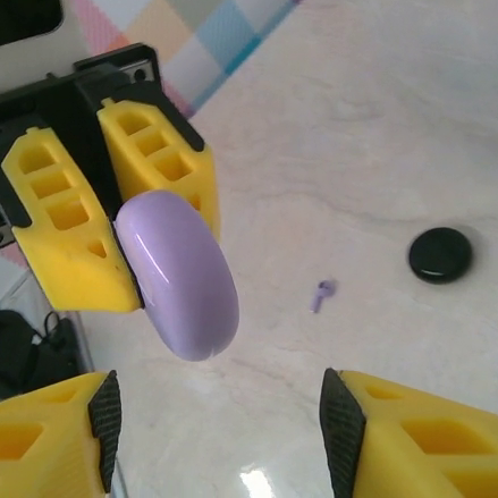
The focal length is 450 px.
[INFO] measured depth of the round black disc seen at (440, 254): 357 millimetres
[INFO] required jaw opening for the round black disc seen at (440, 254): 49 millimetres
